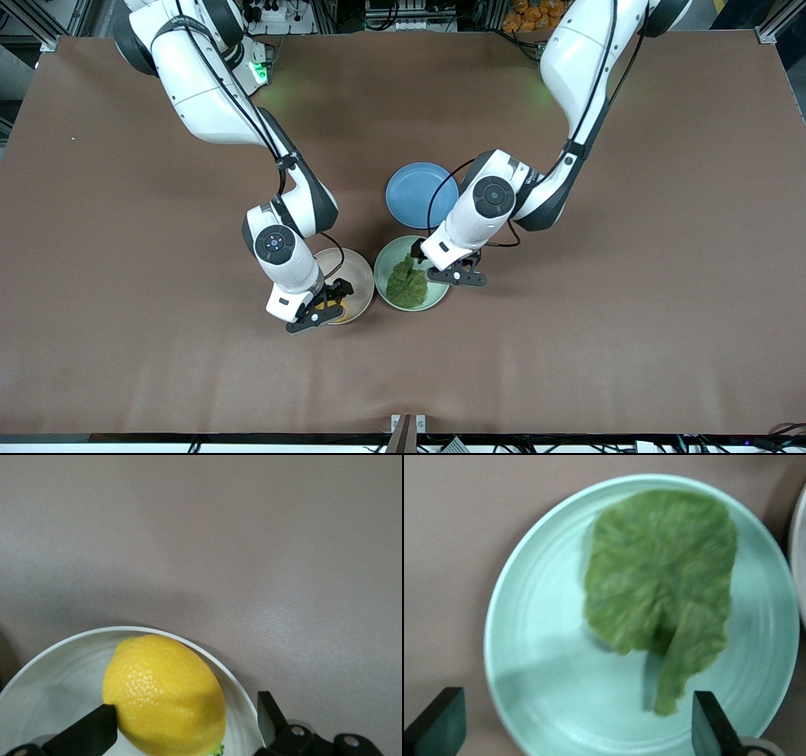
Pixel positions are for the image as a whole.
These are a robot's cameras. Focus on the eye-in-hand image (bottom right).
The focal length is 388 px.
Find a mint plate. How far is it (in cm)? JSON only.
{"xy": [542, 649], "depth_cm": 23.8}
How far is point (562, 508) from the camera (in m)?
0.227
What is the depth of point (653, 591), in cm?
24.9
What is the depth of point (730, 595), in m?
0.267
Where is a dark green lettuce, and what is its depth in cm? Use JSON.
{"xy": [660, 579], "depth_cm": 25.0}
